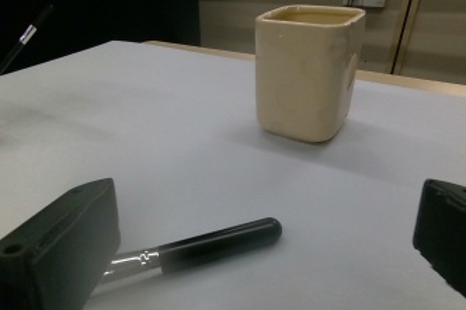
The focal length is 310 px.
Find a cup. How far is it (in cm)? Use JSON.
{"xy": [308, 35], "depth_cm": 23.6}
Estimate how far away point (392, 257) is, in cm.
18.8
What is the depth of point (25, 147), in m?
0.32
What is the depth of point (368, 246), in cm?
19.6
